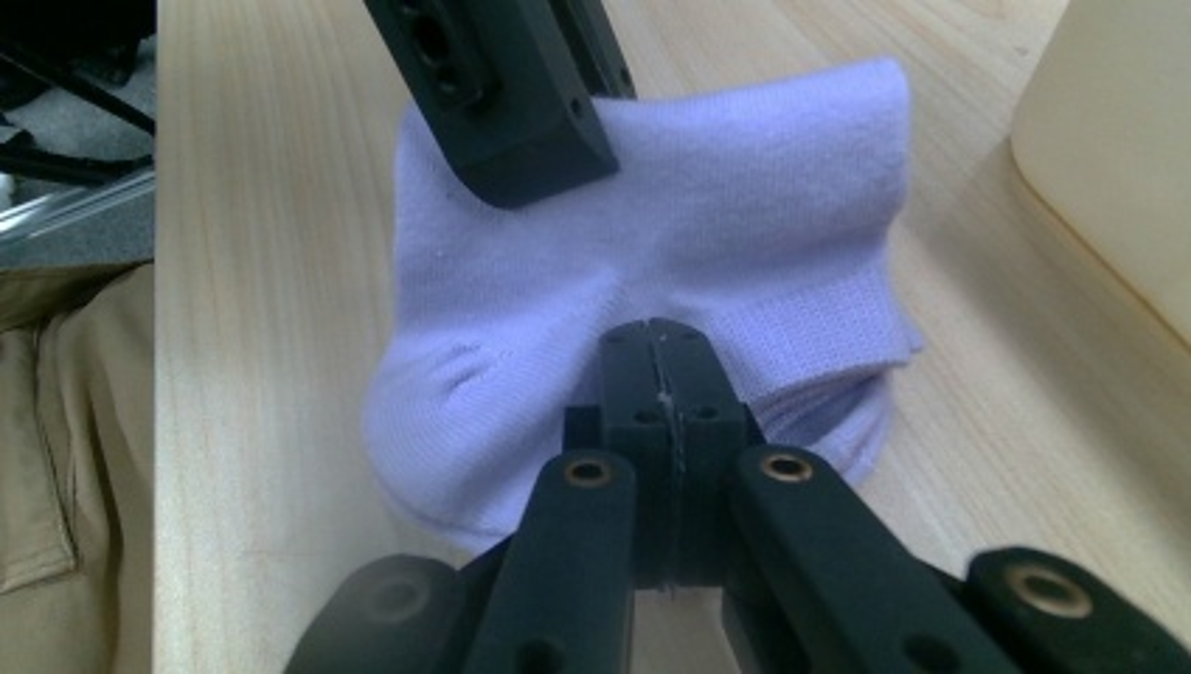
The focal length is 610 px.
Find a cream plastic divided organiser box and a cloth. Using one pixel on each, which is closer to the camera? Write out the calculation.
Cream plastic divided organiser box: pixel (1102, 119), depth ≈ 11.1 cm
Cloth: pixel (726, 240), depth ≈ 8.9 cm
Depths: 8.9 < 11.1
Closer: cloth
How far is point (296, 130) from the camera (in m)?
0.183
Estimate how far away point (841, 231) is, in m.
0.092
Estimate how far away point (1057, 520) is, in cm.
10.4
